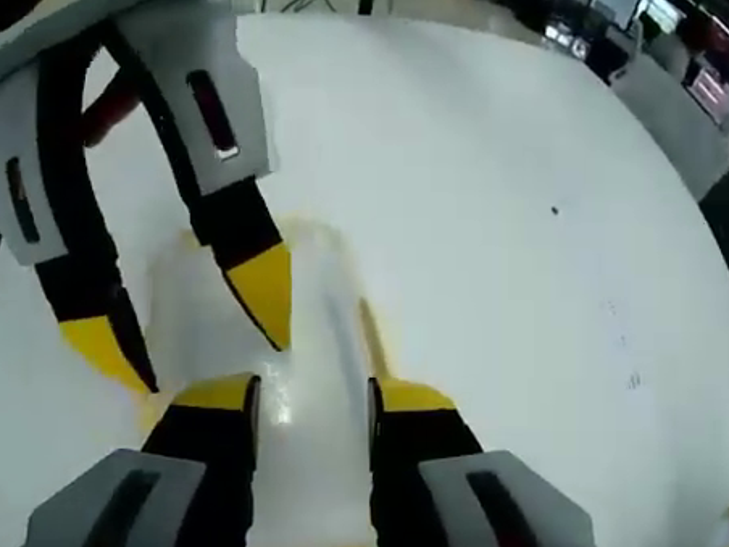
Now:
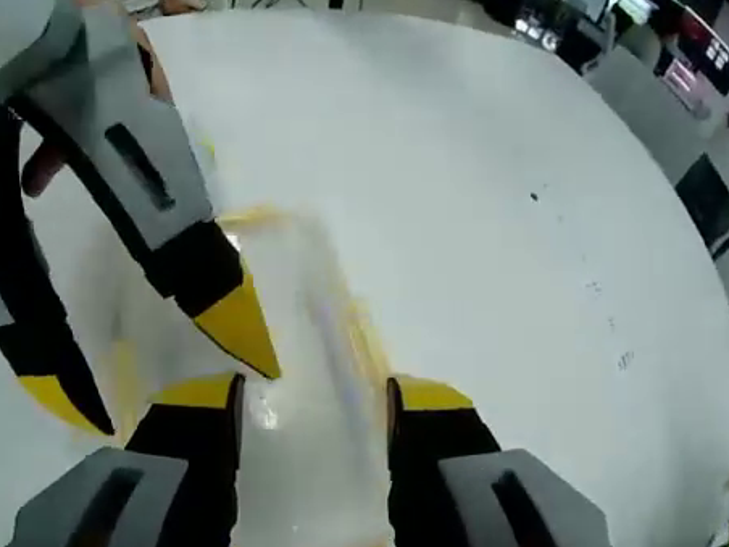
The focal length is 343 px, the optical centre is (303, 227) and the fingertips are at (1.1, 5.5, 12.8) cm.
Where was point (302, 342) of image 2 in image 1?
[318, 344]
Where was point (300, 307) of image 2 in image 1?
[318, 309]
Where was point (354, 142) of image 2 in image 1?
[379, 152]
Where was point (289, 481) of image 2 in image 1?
[297, 472]
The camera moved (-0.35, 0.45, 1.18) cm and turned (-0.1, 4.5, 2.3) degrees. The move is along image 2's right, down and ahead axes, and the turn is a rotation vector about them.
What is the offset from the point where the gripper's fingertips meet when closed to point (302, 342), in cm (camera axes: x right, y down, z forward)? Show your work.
Match in image 1: (318, 344)
Lens distortion: small
With the camera's turn undone = (318, 344) rotated by (0.1, -4.5, -2.3) degrees = (296, 343)
Parallax in x = 296 - 302 = -6 px, too small to triangulate
Depth ~ 21.0 cm
Right of the camera ~ -0.1 cm
Down from the camera ~ 7.3 cm
Offset = (right, down, depth) - fingertips = (-0.1, 7.3, 21.0) - (1.1, 5.5, 12.8) = (-1.2, 1.8, 8.2) cm
If I closed now, would that point be between the fingertips? no
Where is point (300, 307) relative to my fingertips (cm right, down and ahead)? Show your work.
Match in image 1: (318, 309)
Lens distortion: small
With the camera's turn undone = (318, 309) rotated by (0.1, -4.5, -2.3) degrees = (294, 308)
Parallax in x = 294 - 300 = -6 px, too small to triangulate
Depth ~ 22.4 cm
Right of the camera = (x - centre x) * depth / focal length = (300 - 303) * 22.4 / 343 = -0.2 cm
Down from the camera = (y - centre y) * depth / focal length = (307 - 227) * 22.4 / 343 = 5.2 cm
Offset = (right, down, depth) - fingertips = (-0.2, 5.2, 22.4) - (1.1, 5.5, 12.8) = (-1.3, -0.3, 9.6) cm
If I closed now, would that point be between the fingertips? no
